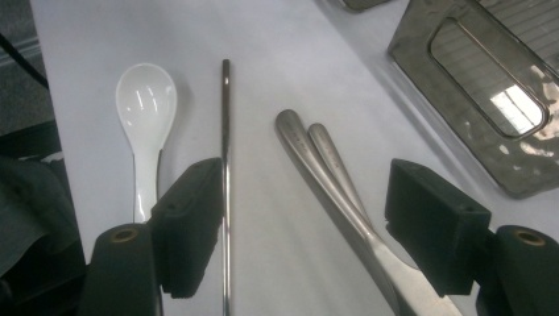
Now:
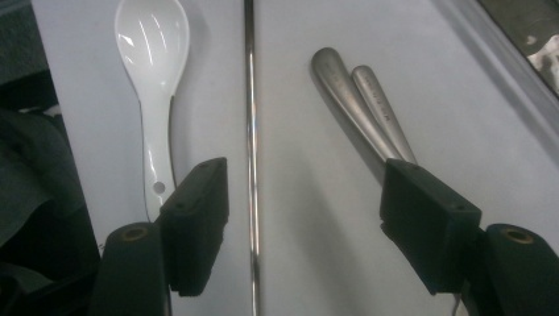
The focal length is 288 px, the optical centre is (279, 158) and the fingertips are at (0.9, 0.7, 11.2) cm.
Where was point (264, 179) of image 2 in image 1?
[235, 220]
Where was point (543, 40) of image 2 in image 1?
[455, 102]
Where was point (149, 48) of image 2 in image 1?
[143, 112]
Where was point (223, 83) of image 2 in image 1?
[203, 137]
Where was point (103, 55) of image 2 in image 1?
[104, 117]
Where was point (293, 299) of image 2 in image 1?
out of view
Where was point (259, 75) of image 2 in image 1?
[233, 130]
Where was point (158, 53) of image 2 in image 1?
[151, 115]
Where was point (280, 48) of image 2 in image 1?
[250, 108]
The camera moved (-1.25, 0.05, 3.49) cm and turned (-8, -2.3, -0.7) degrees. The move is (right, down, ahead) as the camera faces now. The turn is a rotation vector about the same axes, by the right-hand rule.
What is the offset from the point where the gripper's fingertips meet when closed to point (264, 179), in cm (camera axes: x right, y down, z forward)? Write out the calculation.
Match in image 1: (235, 220)
Lens distortion: small
Corrected for the turn = (235, 220) rotated by (8, 2.3, 0.7) degrees = (247, 178)
Parallax in x = 247 - 264 = -17 px
Pixels from centre = 247 - 279 = -32 px
Depth = (focal length * move right - pixels from centre * move ahead) / parallax = (288 * (-1.25) - (-32) * 3.49) / (-17) = (-360 - (-111.68)) / (-17) = -248.32 / (-17) = 14.6 cm
Right of the camera = (x - centre x) * depth / focal length = (264 - 279) * 14.6 / 288 = -0.8 cm
Down from the camera = (y - centre y) * depth / focal length = (179 - 158) * 14.6 / 288 = 1.1 cm
From the fingertips = (right, down, depth) - fingertips = (-0.8, 1.1, 14.6) - (0.9, 0.7, 11.2) = (-1.7, 0.4, 3.4) cm
Between the fingers? no
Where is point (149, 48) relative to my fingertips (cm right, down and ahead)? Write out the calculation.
Match in image 1: (143, 112)
Lens distortion: small, but the shift is too small to rely on once the turn is undone
Depth by eye ≈ 16.2 cm
Right of the camera = (x - centre x) * depth / focal length = (149 - 279) * 16.2 / 288 = -7.3 cm
Down from the camera = (y - centre y) * depth / focal length = (48 - 158) * 16.2 / 288 = -6.2 cm
From the fingertips = (right, down, depth) - fingertips = (-7.3, -6.2, 16.2) - (0.9, 0.7, 11.2) = (-8.2, -6.9, 5.0) cm
Between the fingers? no
